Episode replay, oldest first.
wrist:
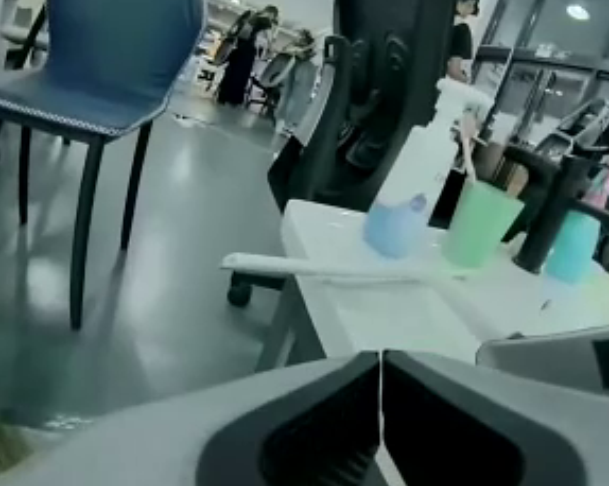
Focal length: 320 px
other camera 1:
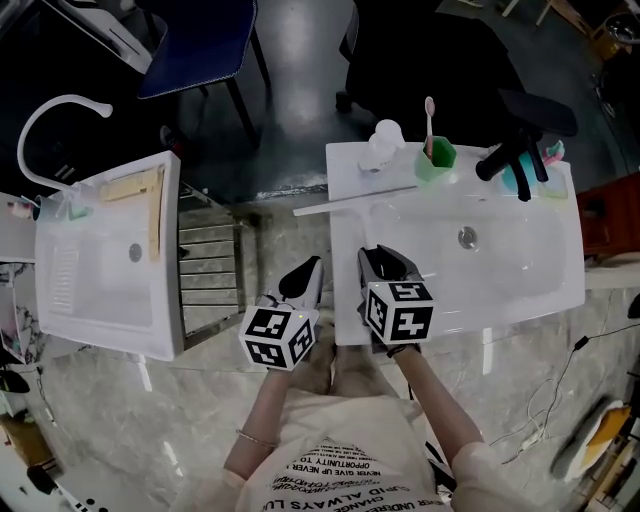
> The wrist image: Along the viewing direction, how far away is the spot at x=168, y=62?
0.76 metres
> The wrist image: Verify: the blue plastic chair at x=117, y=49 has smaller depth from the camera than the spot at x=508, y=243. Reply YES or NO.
NO
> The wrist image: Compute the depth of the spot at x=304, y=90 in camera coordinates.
3.09 metres
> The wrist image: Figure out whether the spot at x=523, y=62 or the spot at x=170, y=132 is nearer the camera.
The spot at x=170, y=132
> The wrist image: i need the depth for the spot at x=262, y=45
3.55 metres
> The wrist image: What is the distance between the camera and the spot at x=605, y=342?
0.08 metres
